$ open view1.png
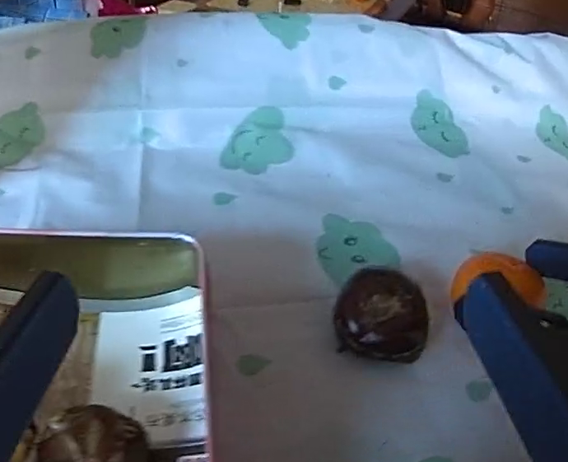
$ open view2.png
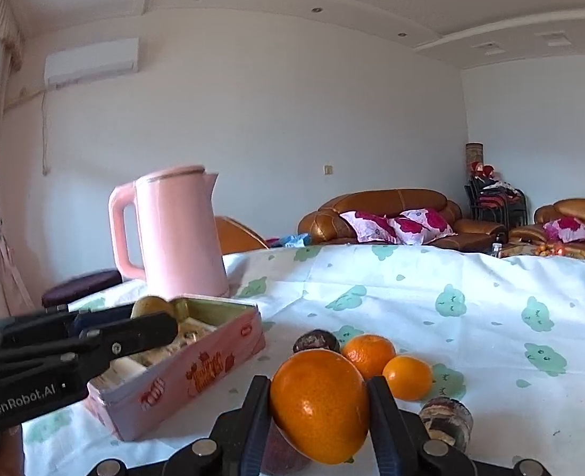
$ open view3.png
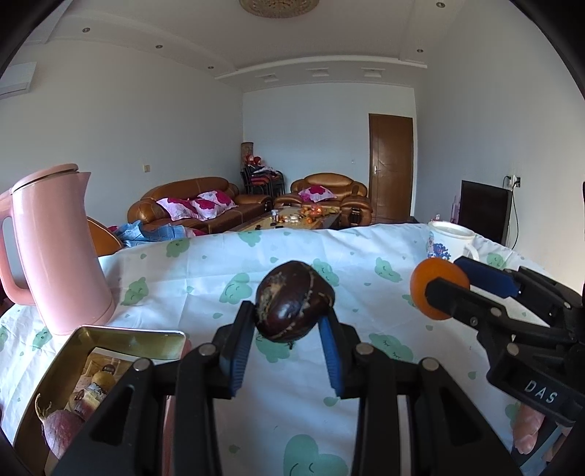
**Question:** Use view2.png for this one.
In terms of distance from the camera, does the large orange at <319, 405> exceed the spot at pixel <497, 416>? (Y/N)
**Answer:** N

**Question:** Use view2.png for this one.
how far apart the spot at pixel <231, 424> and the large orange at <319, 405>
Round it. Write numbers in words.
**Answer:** three centimetres

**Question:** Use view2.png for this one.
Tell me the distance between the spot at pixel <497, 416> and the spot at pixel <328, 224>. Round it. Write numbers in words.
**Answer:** two hundred fifty-eight centimetres

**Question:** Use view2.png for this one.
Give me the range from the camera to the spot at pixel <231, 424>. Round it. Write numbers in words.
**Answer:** eight centimetres

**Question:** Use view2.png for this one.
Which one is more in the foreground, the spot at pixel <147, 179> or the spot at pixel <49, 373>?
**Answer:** the spot at pixel <49, 373>

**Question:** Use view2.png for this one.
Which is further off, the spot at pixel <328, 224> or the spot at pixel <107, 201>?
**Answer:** the spot at pixel <328, 224>

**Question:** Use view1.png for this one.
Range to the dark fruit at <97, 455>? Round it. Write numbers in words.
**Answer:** fifteen centimetres

